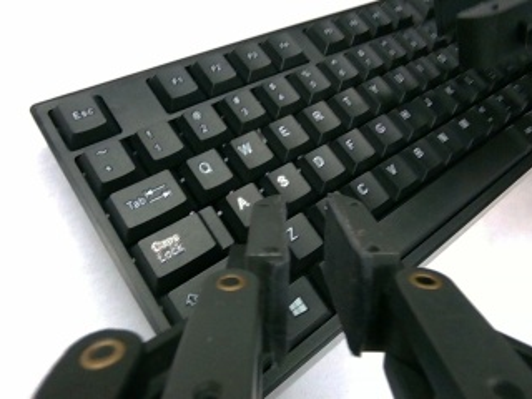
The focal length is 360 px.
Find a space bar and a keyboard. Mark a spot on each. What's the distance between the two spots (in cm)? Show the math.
Space bar: at (414, 220), depth ~ 14.9 cm
Keyboard: at (338, 103), depth ~ 16.4 cm
Offset across the image ~ 6.0 cm
Depth offset = 16.4 - 14.9 = 1.5 cm
Straight-line distance = sqrt(offset across the image**2 + depth offset**2) = sqrt(6.0**2 + 1.5**2) = 6.2 cm
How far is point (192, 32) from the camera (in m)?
0.192
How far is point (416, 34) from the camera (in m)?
0.202
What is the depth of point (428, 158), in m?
0.164
